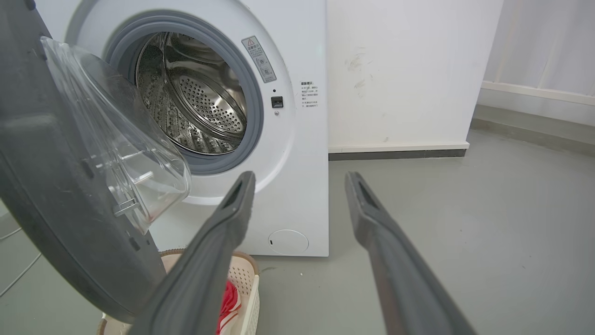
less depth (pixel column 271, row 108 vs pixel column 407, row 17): pixel column 271, row 108
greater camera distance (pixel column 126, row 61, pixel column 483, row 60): pixel column 483, row 60
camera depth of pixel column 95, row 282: 0.180 metres
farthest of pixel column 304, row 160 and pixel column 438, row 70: pixel column 438, row 70
